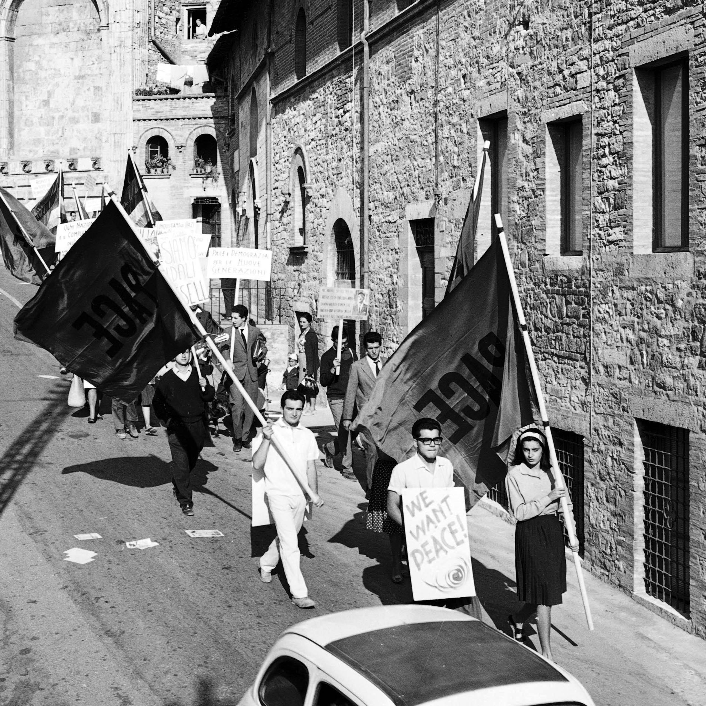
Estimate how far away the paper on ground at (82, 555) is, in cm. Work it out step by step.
Edge pixels: (64, 552), (94, 559)
Real size ≈ 27.5 cm
Apparent size = sqrt((94 - 64)^2 + (559 - 552)^2) = 31 px
Focal length ≈ 1100 px
Depth = focal length * real size / apparent size = 1100 * 27.5 / 31 = 975.8 cm
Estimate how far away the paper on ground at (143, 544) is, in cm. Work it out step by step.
Edge pixels: (126, 547), (157, 542)
Real size ≈ 28.6 cm
Apparent size = sqrt((157 - 126)^2 + (547 - 542)^2) = 31 px
Depth = focal length * real size / apparent size = 1100 * 28.6 / 31 = 1014.8 cm
